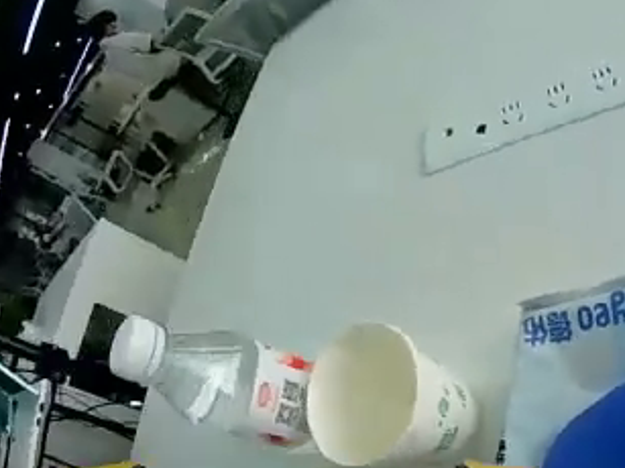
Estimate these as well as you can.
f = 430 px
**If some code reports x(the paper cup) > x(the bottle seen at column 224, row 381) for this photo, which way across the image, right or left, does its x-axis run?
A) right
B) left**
A

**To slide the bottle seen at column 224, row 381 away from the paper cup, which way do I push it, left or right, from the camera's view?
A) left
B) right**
A

